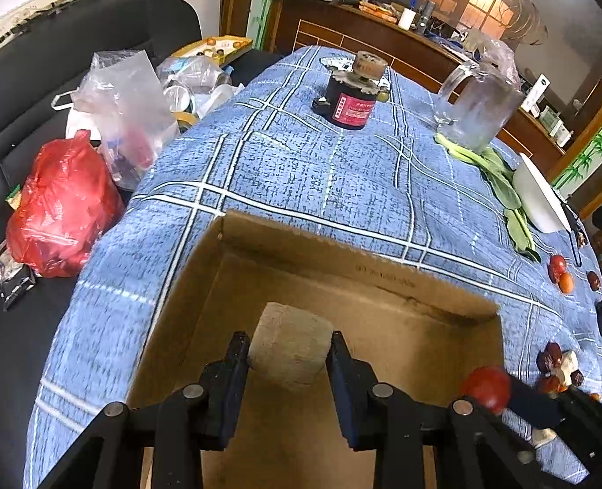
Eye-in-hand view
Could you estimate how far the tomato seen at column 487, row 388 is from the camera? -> 98 millimeters
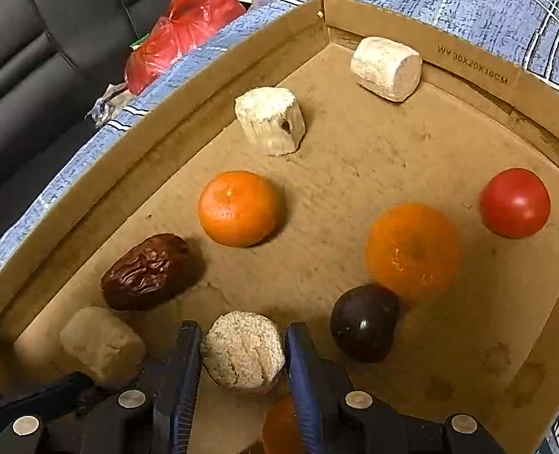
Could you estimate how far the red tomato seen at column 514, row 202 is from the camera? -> 121 millimeters
